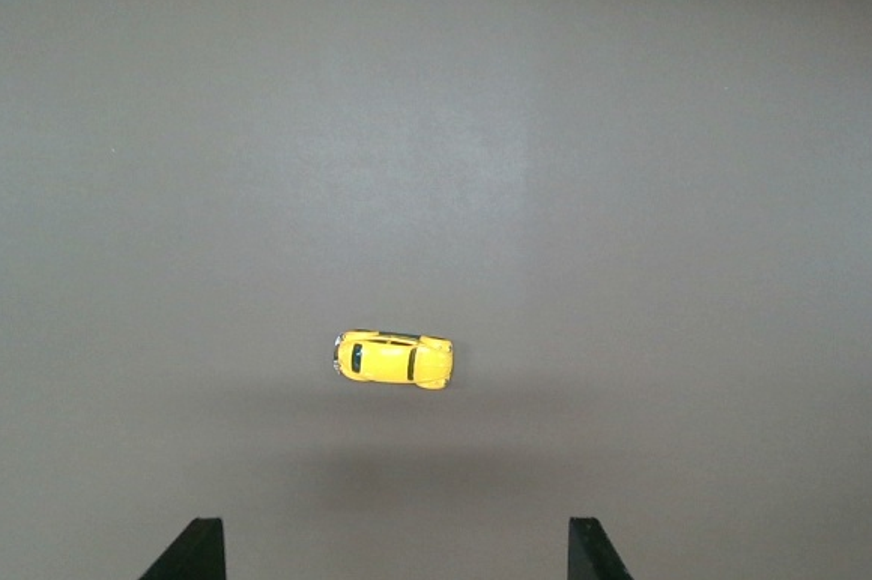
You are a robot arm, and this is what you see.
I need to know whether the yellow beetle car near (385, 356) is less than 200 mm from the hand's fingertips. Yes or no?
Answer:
No
